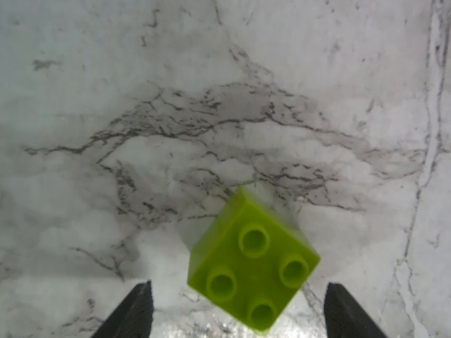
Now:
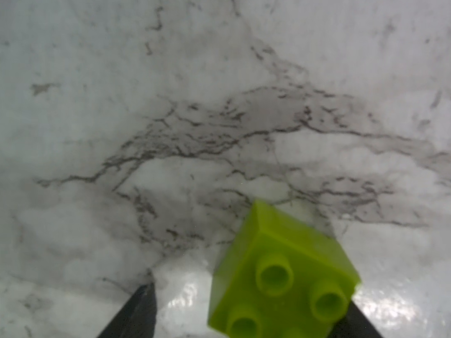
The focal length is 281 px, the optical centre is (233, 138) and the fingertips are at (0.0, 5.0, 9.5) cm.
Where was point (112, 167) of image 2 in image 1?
[99, 141]
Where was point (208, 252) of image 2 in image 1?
[179, 225]
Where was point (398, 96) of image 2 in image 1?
[342, 100]
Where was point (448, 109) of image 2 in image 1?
[379, 114]
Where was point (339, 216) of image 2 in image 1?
[294, 198]
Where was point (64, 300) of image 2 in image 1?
[33, 270]
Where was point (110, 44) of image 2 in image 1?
[110, 34]
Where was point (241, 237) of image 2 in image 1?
[229, 208]
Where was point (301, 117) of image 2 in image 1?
[266, 110]
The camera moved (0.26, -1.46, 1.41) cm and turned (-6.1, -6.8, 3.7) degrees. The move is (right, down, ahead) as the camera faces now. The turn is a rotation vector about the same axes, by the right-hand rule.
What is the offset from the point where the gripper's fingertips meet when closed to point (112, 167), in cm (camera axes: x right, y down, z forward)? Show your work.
Same point in image 1: (99, 141)
Lens distortion: small
Without the rotation = (99, 141) rotated by (6.1, 6.8, -3.7) degrees = (137, 119)
Shift in y = 119 - 167 = -48 px
Pixels from centre = 119 - 138 = -19 px
Depth = (focal length * move down - pixels from centre * move ahead) / shift = (281 * (-1.46) - (-19) * 1.41) / (-48) = (-410.26 - (-26.79)) / (-48) = -383.47 / (-48) = 8.0 cm
Right of the camera = (x - centre x) * depth / focal length = (112 - 233) * 8.0 / 281 = -3.4 cm
Down from the camera = (y - centre y) * depth / focal length = (167 - 138) * 8.0 / 281 = 0.8 cm
Offset = (right, down, depth) - fingertips = (-3.4, 0.8, 8.0) - (0.0, 5.0, 9.5) = (-3.4, -4.2, -1.5) cm
Between the fingers? no
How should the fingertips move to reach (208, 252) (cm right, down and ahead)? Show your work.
Same point in image 1: (179, 225)
Lens distortion: small
Without the rotation = (179, 225) rotated by (6.1, 6.8, -3.7) degrees = (218, 194)
Shift in y = 194 - 252 = -58 px
Pixels from centre = 194 - 138 = 56 px
Depth = (focal length * move down - pixels from centre * move ahead) / shift = (281 * (-1.46) - 56 * 1.41) / (-58) = (-410.26 - 78.96) / (-58) = -489.22 / (-58) = 8.4 cm
Right of the camera: about -0.8 cm
Down from the camera: about 3.2 cm
Offset = (right, down, depth) - fingertips = (-0.8, 3.2, 8.4) - (0.0, 5.0, 9.5) = (-0.8, -1.8, -1.1) cm
Between the fingers? no
